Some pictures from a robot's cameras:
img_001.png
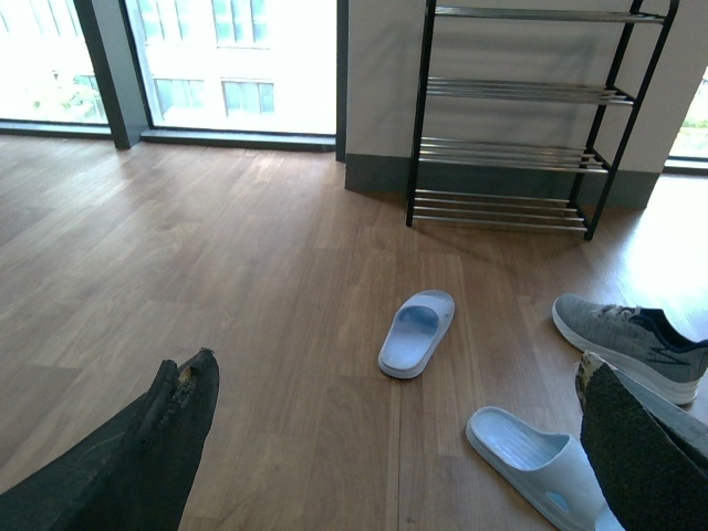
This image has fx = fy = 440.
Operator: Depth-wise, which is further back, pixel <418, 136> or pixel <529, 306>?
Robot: pixel <418, 136>
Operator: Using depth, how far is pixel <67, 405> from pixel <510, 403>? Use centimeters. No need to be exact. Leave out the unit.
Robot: 69
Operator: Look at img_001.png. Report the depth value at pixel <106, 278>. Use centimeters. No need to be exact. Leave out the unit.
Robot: 95
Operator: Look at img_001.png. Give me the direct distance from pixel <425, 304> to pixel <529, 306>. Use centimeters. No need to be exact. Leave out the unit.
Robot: 23
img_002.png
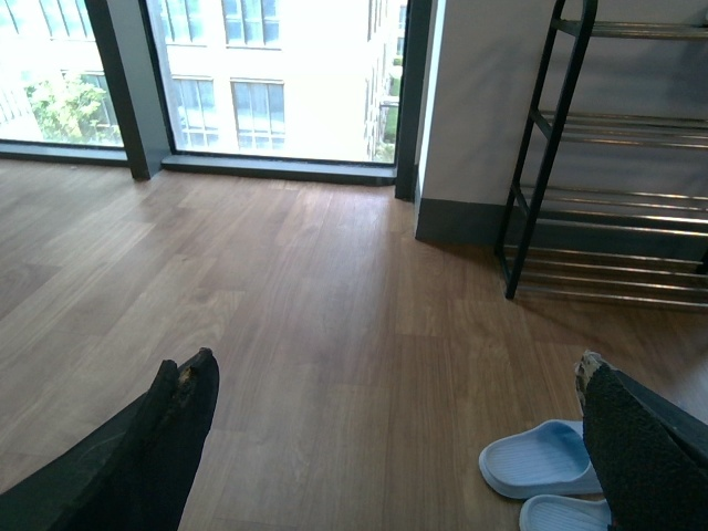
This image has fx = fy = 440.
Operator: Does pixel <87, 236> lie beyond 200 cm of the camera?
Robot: no
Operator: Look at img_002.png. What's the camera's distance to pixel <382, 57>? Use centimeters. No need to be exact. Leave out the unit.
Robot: 142
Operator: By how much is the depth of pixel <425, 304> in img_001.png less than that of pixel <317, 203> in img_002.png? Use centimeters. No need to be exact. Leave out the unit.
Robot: 56
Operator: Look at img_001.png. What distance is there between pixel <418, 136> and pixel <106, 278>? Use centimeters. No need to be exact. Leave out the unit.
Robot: 79
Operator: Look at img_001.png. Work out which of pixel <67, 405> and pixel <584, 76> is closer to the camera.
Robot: pixel <67, 405>
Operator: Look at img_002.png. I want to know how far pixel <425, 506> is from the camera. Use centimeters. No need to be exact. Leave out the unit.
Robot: 58
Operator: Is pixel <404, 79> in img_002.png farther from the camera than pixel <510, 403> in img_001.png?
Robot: yes
